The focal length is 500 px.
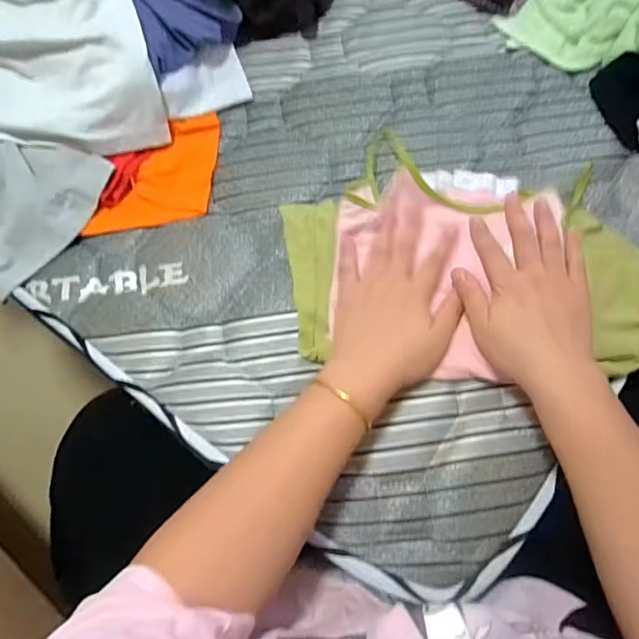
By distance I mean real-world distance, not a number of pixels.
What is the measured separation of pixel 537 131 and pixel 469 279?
0.707 feet

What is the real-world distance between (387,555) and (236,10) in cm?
61.8

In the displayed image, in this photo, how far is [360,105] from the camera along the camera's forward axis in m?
0.573

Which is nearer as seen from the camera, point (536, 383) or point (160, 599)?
point (160, 599)

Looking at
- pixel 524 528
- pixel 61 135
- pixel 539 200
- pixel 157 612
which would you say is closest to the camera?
pixel 157 612

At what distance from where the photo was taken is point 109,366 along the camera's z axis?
51.8 centimetres

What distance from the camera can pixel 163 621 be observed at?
1.003 feet

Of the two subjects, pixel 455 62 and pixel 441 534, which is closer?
pixel 441 534

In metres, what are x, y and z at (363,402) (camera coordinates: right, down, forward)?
(0.038, 0.067, 0.413)

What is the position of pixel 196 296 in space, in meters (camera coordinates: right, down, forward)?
(-0.121, -0.024, 0.525)

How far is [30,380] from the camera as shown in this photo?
46.93 inches

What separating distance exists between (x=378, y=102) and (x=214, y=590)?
1.649ft

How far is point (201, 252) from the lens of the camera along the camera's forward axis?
538mm

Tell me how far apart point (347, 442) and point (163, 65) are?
0.444m

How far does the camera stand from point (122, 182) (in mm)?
566

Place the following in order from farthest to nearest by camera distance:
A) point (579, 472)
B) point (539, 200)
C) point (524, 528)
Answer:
point (539, 200) > point (524, 528) > point (579, 472)

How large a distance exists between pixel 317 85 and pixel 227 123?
116 mm

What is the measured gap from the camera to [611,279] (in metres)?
0.454

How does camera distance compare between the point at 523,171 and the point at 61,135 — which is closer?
the point at 523,171

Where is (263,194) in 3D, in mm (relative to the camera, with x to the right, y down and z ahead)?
(-58, -138, 556)

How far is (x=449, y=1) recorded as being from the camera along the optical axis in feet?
2.018

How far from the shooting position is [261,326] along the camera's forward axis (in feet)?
1.666

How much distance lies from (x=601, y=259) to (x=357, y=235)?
0.795ft
